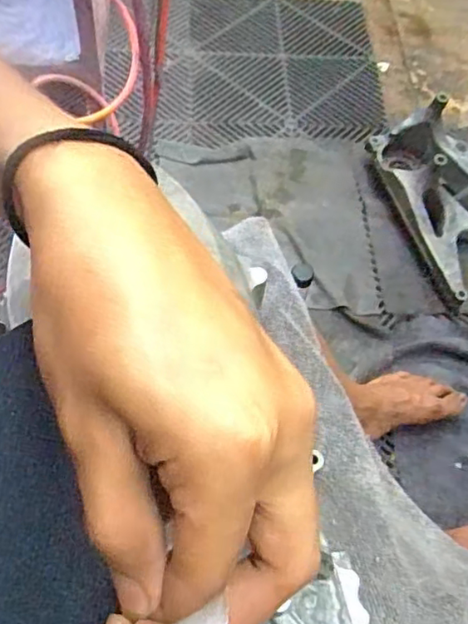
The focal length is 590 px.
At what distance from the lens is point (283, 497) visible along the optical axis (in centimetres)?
16.5

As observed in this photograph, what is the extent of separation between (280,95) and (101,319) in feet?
3.97

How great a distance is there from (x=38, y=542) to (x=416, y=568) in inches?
9.00

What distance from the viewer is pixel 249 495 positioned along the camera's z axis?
0.489 feet

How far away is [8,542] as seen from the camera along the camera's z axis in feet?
0.88

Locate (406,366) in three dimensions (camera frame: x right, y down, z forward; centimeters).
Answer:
(27.2, 9.1, 95.5)

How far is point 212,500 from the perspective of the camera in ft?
0.47

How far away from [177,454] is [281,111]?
3.875 feet

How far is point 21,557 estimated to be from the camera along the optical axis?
0.27 meters

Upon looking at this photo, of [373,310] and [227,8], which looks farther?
[227,8]

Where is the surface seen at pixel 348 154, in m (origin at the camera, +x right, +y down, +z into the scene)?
(0.218, -0.299, 1.194)

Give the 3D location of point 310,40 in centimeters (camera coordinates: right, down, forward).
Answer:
(16.1, -58.4, 136.0)

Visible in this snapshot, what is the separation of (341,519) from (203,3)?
134.0 centimetres

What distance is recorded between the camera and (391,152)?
3.777 feet

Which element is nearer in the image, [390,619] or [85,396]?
[85,396]

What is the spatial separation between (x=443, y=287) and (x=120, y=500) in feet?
3.11

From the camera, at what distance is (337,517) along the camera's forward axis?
1.230 feet

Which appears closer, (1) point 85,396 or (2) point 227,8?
(1) point 85,396

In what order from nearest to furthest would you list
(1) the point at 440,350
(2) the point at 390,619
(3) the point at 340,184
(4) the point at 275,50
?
(2) the point at 390,619, (1) the point at 440,350, (3) the point at 340,184, (4) the point at 275,50

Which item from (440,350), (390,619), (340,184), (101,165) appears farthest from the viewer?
(340,184)

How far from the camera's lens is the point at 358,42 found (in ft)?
4.46

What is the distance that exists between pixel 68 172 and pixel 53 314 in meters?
0.04

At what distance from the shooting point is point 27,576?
269 mm
